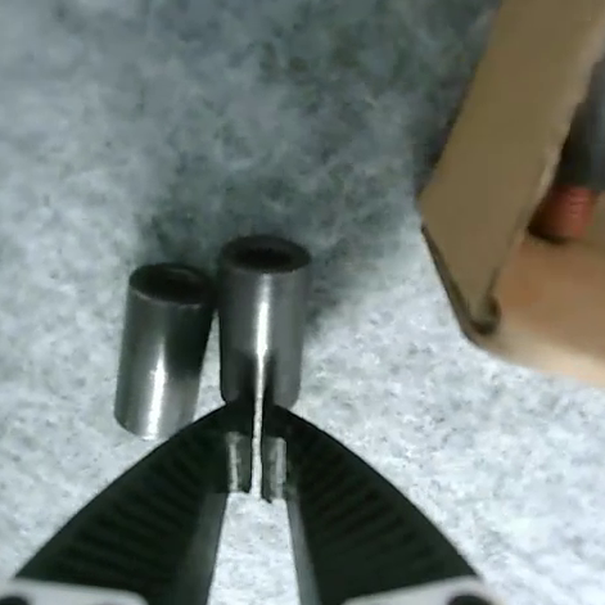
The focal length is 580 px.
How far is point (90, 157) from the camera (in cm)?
11.3
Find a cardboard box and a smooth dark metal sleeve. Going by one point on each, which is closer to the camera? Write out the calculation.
Cardboard box: at (595, 308), depth: about 8.0 cm
Smooth dark metal sleeve: at (170, 302), depth: about 11.1 cm
Comparison: 8.0 < 11.1
Answer: cardboard box
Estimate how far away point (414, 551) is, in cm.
8.6
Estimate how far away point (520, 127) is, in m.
0.074
